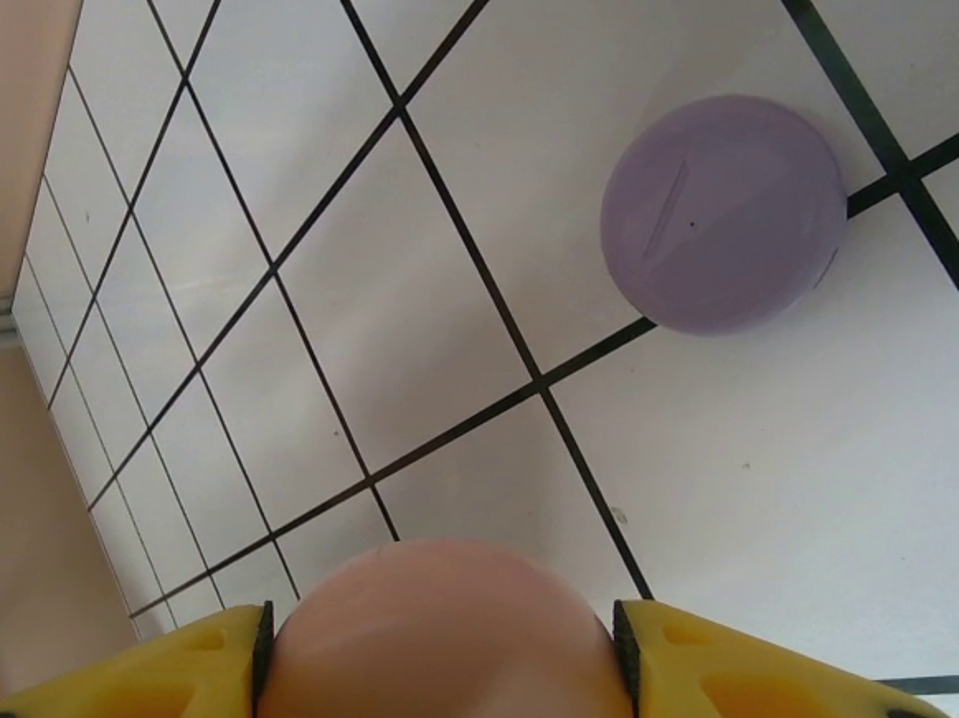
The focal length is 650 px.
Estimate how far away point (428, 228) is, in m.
0.213
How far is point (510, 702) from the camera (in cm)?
7.4
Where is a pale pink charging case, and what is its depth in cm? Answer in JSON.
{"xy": [444, 685], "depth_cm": 7.5}
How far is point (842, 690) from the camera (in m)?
0.065
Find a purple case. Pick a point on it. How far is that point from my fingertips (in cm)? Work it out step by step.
Where the fingertips would meet: at (444, 643), depth ~ 9.3 cm
Purple case: at (723, 212), depth ~ 13.0 cm
Ahead = object depth - fingertip depth = 13.0 - 9.3 = 3.7 cm
Right of the fingertips ~ 5.7 cm
Down from the fingertips ~ -7.3 cm
Distance = sqrt(ahead**2 + right**2 + down**2) = sqrt(3.7**2 + 5.7**2 + (-7.3)**2) = 10.0 cm
